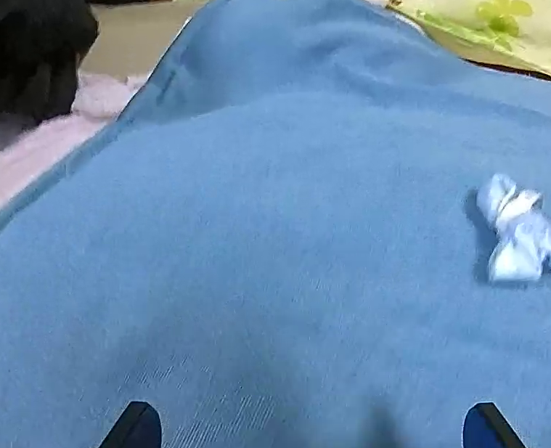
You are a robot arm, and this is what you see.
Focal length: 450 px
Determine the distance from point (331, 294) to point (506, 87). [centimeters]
40.0
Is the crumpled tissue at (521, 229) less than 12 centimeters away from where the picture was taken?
No.
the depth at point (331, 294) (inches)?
8.5
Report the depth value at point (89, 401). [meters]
0.174
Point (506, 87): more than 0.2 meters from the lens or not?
Yes.
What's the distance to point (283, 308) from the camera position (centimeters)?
21.0
